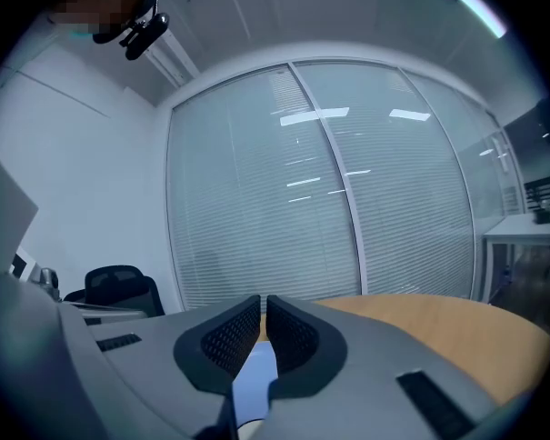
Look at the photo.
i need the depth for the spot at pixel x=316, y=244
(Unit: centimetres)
62.9 cm

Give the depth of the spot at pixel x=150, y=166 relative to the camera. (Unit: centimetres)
80.3 cm

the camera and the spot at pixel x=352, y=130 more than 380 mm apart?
Yes

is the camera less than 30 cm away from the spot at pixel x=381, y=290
No

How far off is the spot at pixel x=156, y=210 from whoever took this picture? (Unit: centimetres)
73.8 cm

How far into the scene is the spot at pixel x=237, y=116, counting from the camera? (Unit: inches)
30.1 in

